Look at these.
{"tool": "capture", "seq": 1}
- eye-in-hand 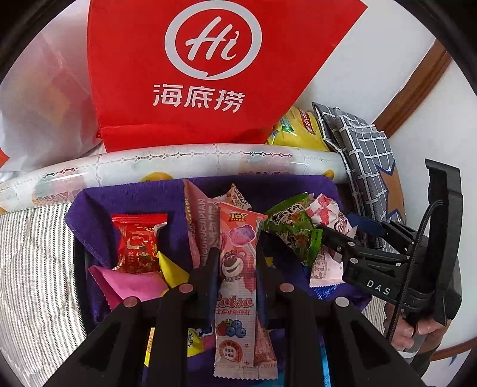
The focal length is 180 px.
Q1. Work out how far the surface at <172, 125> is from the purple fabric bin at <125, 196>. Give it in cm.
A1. 9.5cm.

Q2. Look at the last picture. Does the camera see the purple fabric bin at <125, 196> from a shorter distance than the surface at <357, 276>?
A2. No.

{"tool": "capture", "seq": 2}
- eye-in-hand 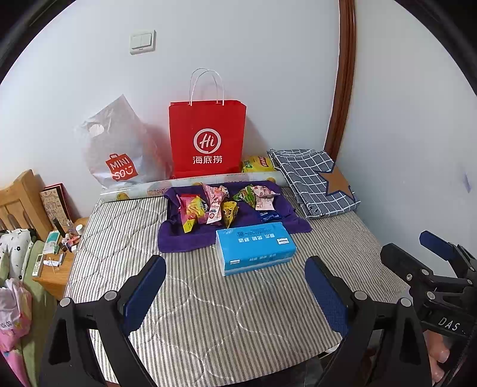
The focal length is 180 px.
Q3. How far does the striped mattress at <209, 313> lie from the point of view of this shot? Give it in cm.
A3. 29.4cm.

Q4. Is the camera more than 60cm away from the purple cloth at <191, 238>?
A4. No.

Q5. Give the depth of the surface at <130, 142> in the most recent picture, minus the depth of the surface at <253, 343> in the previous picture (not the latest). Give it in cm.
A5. 35.7cm.

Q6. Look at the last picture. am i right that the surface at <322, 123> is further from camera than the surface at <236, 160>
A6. Yes.

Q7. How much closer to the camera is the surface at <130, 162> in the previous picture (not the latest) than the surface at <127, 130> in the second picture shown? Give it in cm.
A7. 26.3cm.

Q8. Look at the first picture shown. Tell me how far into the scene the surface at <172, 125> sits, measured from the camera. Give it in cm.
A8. 18.4cm.

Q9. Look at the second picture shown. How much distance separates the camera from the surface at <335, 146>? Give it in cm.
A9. 74.1cm.

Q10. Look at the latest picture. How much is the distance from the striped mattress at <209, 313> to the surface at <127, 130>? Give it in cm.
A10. 49.1cm.

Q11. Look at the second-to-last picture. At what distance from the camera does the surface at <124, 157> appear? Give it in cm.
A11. 14.7cm.

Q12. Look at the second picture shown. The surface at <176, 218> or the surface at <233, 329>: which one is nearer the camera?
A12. The surface at <233, 329>.

